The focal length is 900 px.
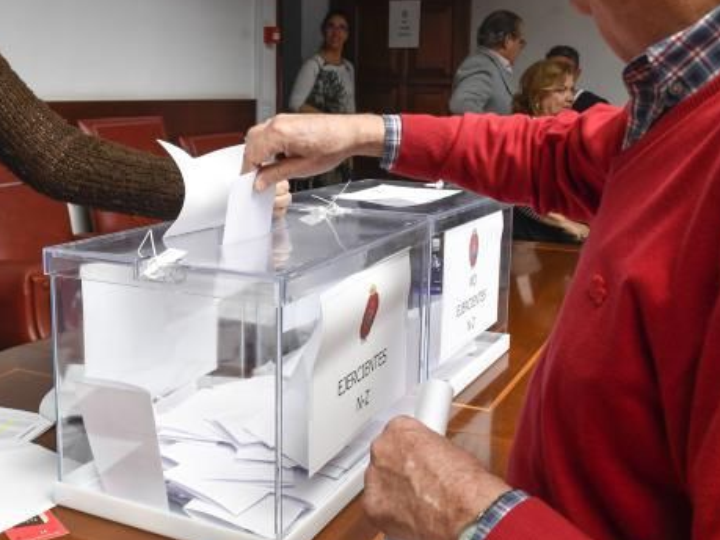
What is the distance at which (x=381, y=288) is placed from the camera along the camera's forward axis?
0.98 m

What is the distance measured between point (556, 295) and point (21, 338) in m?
1.39

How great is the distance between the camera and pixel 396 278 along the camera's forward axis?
40.4 inches

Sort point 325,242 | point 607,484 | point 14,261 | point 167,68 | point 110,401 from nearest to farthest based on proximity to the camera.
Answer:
point 607,484 → point 110,401 → point 325,242 → point 14,261 → point 167,68

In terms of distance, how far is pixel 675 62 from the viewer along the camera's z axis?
0.62 meters

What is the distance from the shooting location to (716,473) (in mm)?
504

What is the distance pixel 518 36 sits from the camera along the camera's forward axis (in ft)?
16.2

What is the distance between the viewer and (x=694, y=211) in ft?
1.81

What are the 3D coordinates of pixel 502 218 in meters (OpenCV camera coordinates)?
(0.23, -0.08, 1.44)

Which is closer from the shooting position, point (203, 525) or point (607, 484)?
point (607, 484)

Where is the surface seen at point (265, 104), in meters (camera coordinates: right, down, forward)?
(-0.56, -0.98, 5.26)

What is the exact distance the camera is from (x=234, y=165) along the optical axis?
39.9 inches

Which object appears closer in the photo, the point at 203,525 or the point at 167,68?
the point at 203,525

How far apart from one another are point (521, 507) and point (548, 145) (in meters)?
0.60

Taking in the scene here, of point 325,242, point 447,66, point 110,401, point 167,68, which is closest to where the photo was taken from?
point 110,401

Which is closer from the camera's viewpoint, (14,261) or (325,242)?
(325,242)

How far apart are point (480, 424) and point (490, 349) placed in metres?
0.25

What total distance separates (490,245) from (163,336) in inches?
24.7

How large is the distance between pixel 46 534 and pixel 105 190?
68 centimetres

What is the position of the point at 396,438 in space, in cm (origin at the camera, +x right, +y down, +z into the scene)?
(3, 14, 74)

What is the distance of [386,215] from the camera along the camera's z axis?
1.18m

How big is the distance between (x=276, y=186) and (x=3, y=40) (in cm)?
274

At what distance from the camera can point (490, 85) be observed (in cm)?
486
